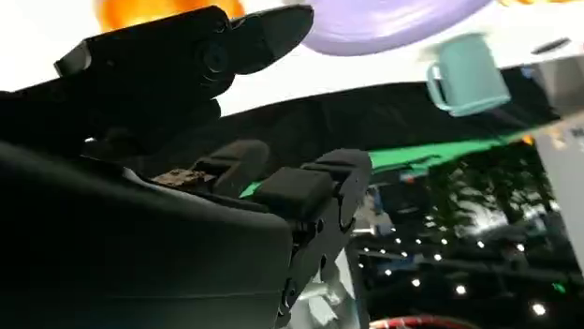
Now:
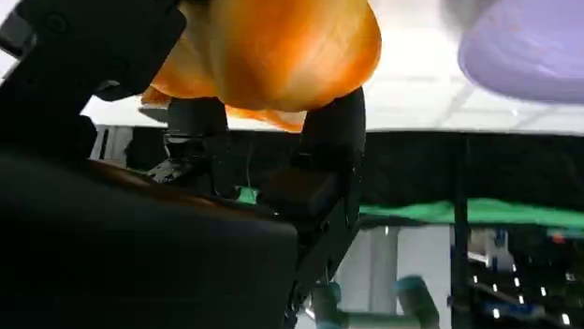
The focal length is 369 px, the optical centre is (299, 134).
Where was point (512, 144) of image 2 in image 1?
[355, 106]
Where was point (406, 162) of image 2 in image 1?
[282, 137]
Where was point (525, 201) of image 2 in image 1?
[373, 146]
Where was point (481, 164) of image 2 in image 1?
[337, 125]
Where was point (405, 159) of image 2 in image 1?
[281, 135]
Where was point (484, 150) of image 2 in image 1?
[337, 114]
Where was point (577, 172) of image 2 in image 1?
[401, 117]
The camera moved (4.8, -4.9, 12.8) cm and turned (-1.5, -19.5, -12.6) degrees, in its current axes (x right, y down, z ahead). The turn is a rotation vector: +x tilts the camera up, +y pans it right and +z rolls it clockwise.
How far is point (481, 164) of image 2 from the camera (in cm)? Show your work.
In image 1: (337, 125)
Lens distortion: small
Corrected for the turn = (337, 125) rotated by (1.5, 19.5, 12.6) degrees = (475, 138)
Shift in y = 138 - 164 = -26 px
Pixels from centre = 138 - 134 = 4 px
Depth = (focal length * move down - pixels from centre * move ahead) / shift = (369 * (-4.9) - 4 * 12.8) / (-26) = (-1808.1 - 51.2) / (-26) = -1859.3 / (-26) = 71.5 cm
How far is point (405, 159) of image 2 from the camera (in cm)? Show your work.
In image 1: (281, 135)
Lens distortion: small
Corrected for the turn = (281, 135) rotated by (1.5, 19.5, 12.6) degrees = (410, 135)
Shift in y = 135 - 159 = -24 px
Pixels from centre = 135 - 134 = 1 px
Depth = (focal length * move down - pixels from centre * move ahead) / shift = (369 * (-4.9) - 1 * 12.8) / (-24) = (-1808.1 - 12.8) / (-24) = -1820.9 / (-24) = 75.9 cm
